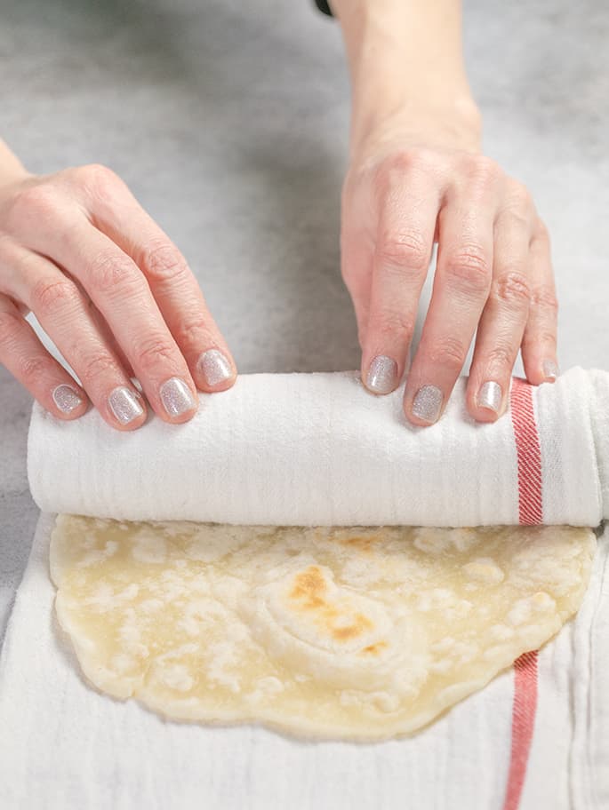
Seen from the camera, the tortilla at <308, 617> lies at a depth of 52.3 cm.
